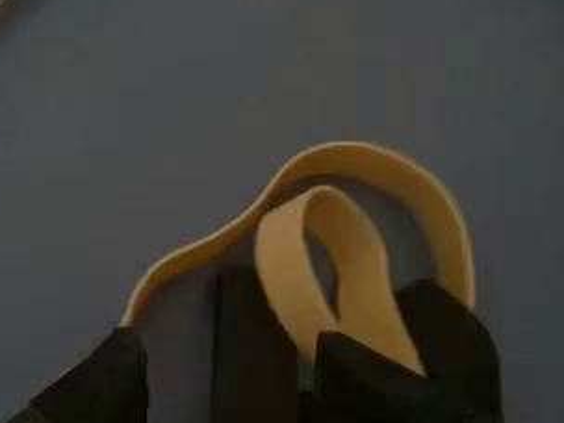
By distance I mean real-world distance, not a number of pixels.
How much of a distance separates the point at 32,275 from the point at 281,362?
0.08 metres

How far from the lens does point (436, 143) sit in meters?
0.20

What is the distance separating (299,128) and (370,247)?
2.02 inches

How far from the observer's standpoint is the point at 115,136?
0.618 feet

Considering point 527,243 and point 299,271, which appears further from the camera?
point 527,243

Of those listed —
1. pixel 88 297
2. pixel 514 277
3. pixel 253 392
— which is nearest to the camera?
pixel 253 392

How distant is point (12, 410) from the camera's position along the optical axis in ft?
0.49

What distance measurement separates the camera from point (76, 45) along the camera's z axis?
7.91 inches

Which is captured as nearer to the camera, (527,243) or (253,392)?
(253,392)

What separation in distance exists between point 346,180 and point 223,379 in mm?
76

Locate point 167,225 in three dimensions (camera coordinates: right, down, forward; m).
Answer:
(-0.034, 0.004, 0.178)

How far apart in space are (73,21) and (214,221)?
0.295 feet

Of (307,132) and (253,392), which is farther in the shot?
(307,132)

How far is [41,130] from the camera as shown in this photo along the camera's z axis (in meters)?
0.18

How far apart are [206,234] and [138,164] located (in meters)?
0.03

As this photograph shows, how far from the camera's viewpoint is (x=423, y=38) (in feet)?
0.73

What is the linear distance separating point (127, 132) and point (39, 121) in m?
0.03

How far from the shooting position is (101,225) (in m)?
0.17

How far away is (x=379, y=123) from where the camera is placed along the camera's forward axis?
205mm

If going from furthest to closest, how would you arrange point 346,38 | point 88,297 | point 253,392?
point 346,38 → point 88,297 → point 253,392

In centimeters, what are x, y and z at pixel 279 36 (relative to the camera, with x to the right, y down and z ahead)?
(-0.2, -6.0, 21.4)

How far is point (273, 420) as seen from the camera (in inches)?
5.47

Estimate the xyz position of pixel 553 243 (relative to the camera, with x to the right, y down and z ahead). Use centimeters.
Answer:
(8.0, 1.0, 19.6)
